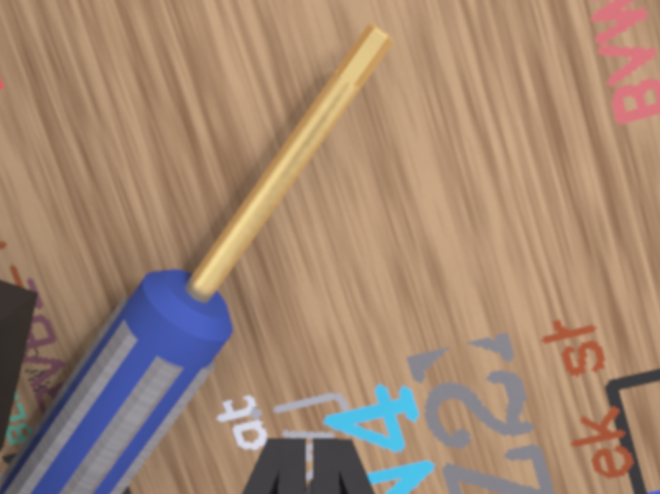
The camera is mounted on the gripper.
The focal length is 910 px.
The real-world distance between the spot at <211, 18> and the screwdriver at pixel <150, 358> is approximately sixty-three millimetres.
The real-world distance between the spot at <86, 69> and the spot at <371, 84> is approximately fifty-five millimetres.
The real-world distance between the spot at <38, 94> and the spot at <585, 10> is approximately one hundred four millimetres.
The real-world distance between the spot at <346, 316> and the spot at <22, 168> is approximately seventy-one millimetres.
